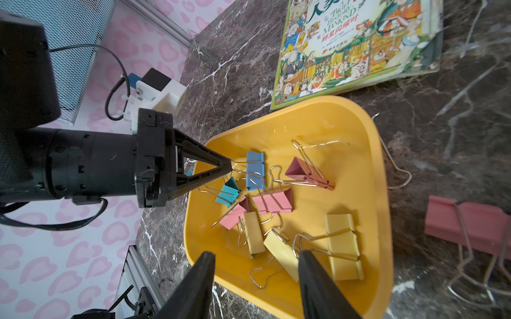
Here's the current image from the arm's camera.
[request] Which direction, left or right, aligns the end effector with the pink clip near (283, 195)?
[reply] right
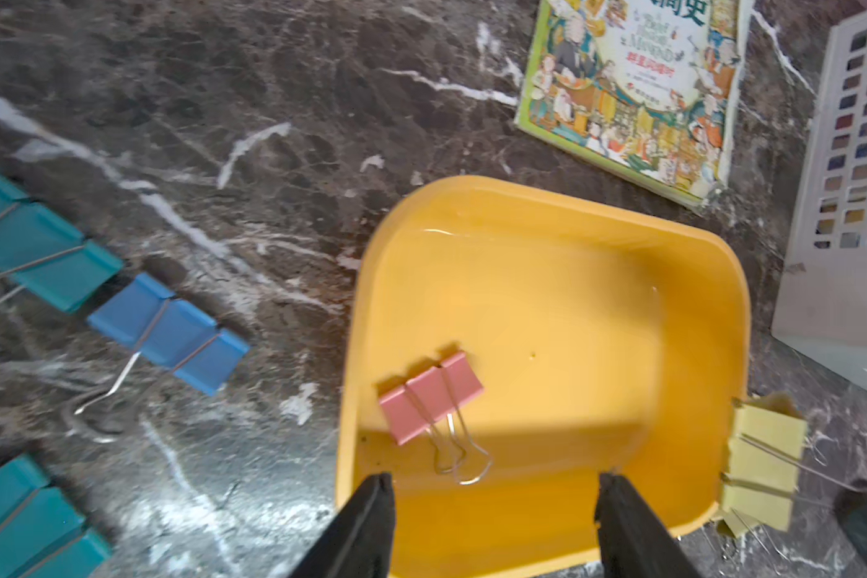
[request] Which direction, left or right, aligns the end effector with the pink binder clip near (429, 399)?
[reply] left
